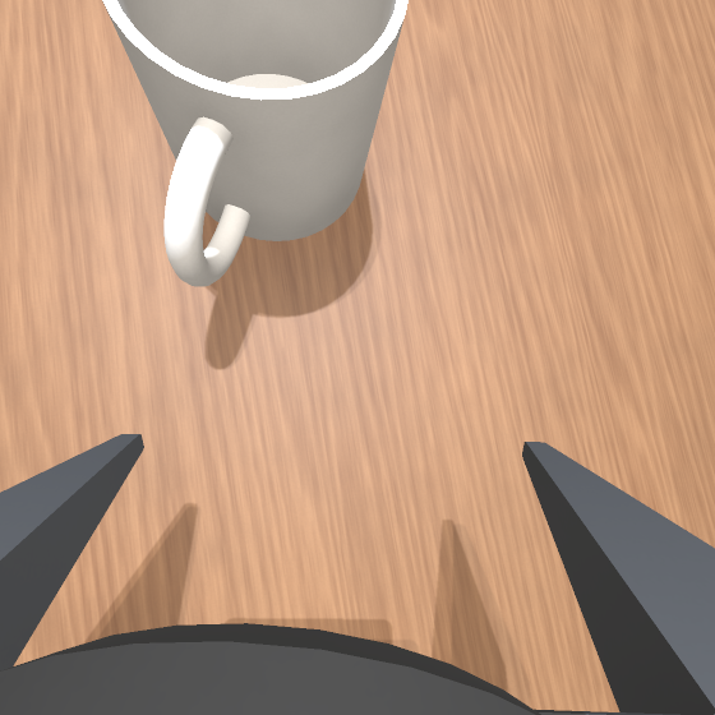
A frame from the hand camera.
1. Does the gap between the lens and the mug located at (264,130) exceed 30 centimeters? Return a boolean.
false
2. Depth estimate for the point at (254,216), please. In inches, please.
6.5 inches
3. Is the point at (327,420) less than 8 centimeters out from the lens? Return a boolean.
false
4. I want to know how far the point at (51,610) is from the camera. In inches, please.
6.1 inches
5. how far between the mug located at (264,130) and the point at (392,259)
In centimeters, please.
8.8 centimeters
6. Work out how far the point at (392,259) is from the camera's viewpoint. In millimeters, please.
192 millimeters
